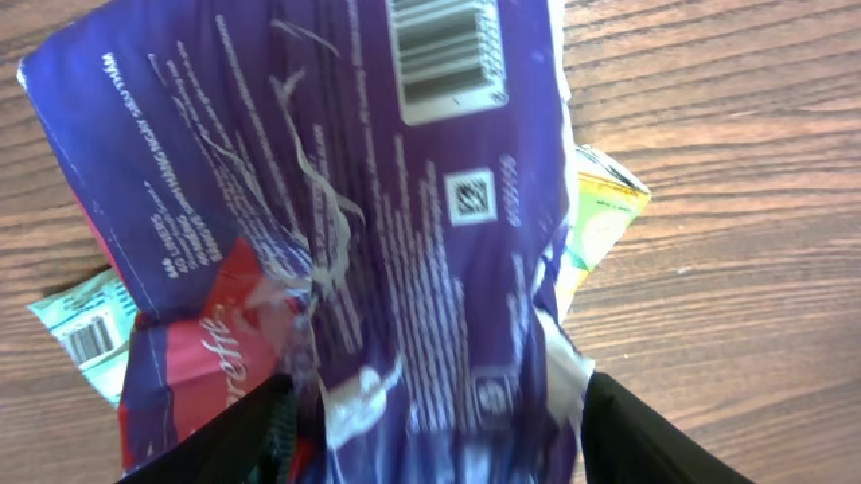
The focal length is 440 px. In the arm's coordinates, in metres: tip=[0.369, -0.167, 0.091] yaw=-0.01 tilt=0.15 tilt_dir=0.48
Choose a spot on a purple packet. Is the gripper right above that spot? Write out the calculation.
Purple packet: at (384, 195)
Going straight down, the gripper lands at: (428, 398)
Error right in the picture ≈ -0.007 m
Error up in the picture ≈ 0.042 m
Picture right, in the arm's axes = (cos(yaw), sin(yaw)) = (cos(-0.01), sin(-0.01)) = (1.000, -0.010)
Picture up, in the arm's axes = (-sin(yaw), cos(yaw)) = (0.010, 1.000)
Move = error right × picture right + error up × picture up = -0.007 × (1.000, -0.010) + 0.042 × (0.010, 1.000) = (-0.007, 0.042) m
Goal = tip + move = (0.369, -0.167) + (-0.007, 0.042) = (0.362, -0.125) m
Distance to move = √((-0.007)² + 0.042²) = 0.043 m
Lined up (within 0.02 m)? 0.043 ≥ 0.02, so no
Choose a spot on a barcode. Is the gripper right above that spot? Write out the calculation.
Barcode: at (88, 342)
Going straight down, the gripper lands at: (428, 398)
Error right in the picture ≈ -0.117 m
Error up in the picture ≈ -0.027 m (as if seen from straight overhead; perspective puts the point's pixel above the landing spot)
Picture right, in the arm's axes = (cos(yaw), sin(yaw)) = (cos(-0.01), sin(-0.01)) = (1.000, -0.010)
Picture up, in the arm's axes = (-sin(yaw), cos(yaw)) = (0.010, 1.000)
Move = error right × picture right + error up × picture up = -0.117 × (1.000, -0.010) + (-0.027) × (0.010, 1.000) = (-0.117, -0.026) m
Goal = tip + move = (0.369, -0.167) + (-0.117, -0.026) = (0.252, -0.193) m
Distance to move = √((-0.117)² + (-0.026)²) = 0.120 m
Lined up (within 0.02 m)? 0.120 ≥ 0.02, so no
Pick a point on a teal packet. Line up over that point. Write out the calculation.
Teal packet: at (88, 313)
Going straight down, the gripper lands at: (428, 398)
Error right in the picture ≈ -0.117 m
Error up in the picture ≈ -0.018 m (as if seen from straight overhead; perspective puts the point's pixel above the landing spot)
Picture right, in the arm's axes = (cos(yaw), sin(yaw)) = (cos(-0.01), sin(-0.01)) = (1.000, -0.010)
Picture up, in the arm's axes = (-sin(yaw), cos(yaw)) = (0.010, 1.000)
Move = error right × picture right + error up × picture up = -0.117 × (1.000, -0.010) + (-0.018) × (0.010, 1.000) = (-0.117, -0.017) m
Goal = tip + move = (0.369, -0.167) + (-0.117, -0.017) = (0.252, -0.184) m
Distance to move = √((-0.117)² + (-0.017)²) = 0.118 m
Lined up before moving (within 0.02 m)? 0.118 ≥ 0.02, so no
